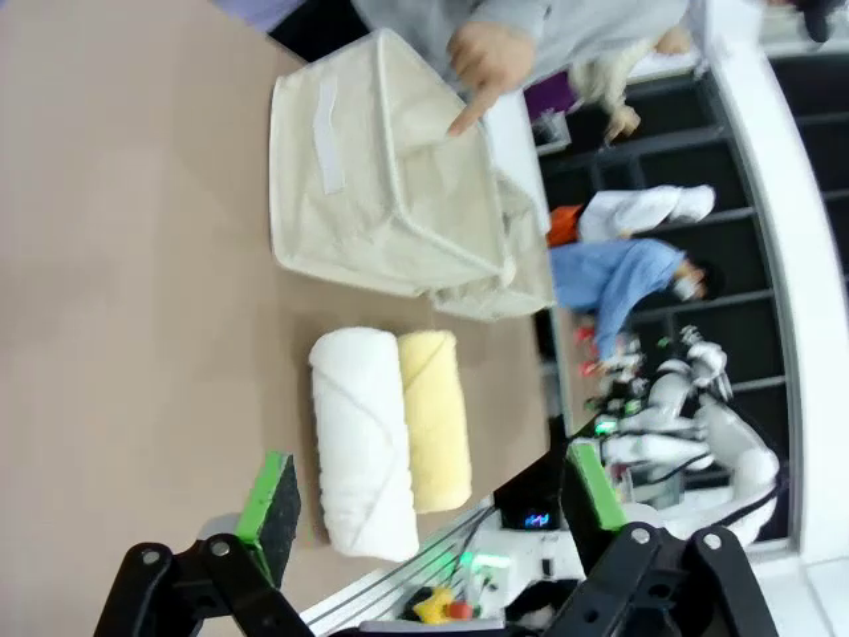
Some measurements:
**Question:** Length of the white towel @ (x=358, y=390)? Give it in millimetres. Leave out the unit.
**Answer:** 205

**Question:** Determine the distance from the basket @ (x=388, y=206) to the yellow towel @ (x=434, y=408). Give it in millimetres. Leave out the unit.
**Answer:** 250

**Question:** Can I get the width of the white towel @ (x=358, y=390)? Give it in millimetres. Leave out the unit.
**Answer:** 81

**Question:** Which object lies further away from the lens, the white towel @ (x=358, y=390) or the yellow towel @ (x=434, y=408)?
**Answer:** yellow towel

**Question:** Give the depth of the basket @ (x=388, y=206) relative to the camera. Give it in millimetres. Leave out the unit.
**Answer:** 379

